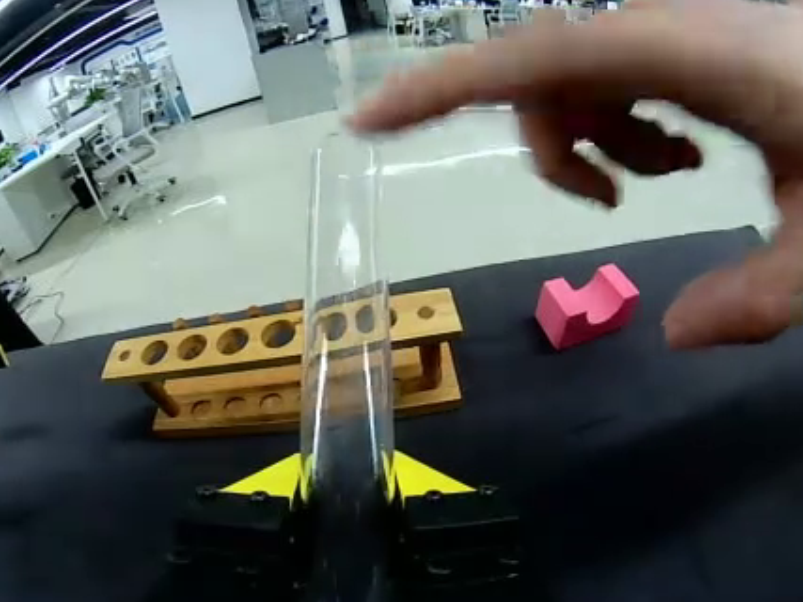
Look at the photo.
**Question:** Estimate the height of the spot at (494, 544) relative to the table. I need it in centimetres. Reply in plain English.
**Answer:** Its height is 16.2cm.

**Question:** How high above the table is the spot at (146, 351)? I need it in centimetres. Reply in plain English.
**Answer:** It's 8.2cm up.

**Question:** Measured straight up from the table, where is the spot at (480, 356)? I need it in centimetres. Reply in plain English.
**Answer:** Its height is 0.0cm.

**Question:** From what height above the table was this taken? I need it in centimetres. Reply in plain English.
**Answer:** It's 24.7cm up.

